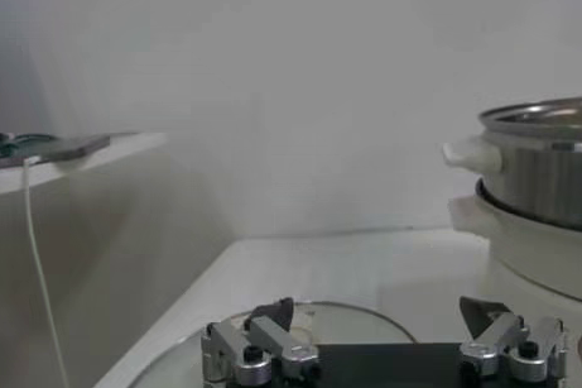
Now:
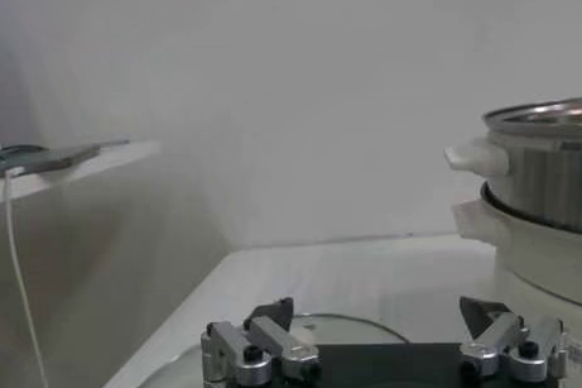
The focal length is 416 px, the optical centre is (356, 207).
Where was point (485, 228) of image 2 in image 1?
[478, 222]
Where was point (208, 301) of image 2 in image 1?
[211, 291]
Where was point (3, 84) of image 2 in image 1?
[14, 74]
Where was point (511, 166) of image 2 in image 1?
[504, 163]
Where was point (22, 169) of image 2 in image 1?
[38, 158]
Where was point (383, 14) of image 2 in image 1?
[386, 12]
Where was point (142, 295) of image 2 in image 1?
[147, 282]
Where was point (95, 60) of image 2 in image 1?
[104, 52]
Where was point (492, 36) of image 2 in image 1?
[493, 35]
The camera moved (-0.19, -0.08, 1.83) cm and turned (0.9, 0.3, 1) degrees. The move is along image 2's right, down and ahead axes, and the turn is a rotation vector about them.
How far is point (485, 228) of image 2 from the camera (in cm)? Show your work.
Same point in image 1: (478, 222)
Lens distortion: small
Corrected for the turn = (478, 222) rotated by (-0.9, -0.3, -1) degrees = (476, 226)
Shift in x = 476 − 485 = -9 px, too small to triangulate
Estimated depth ≈ 35.1 cm
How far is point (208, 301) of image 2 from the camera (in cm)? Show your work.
Same point in image 1: (211, 291)
Lens distortion: small
Corrected for the turn = (211, 291) rotated by (-0.9, -0.3, -1) degrees = (210, 301)
Shift in x = 210 − 208 = 2 px, too small to triangulate
Estimated depth ≈ 56.1 cm
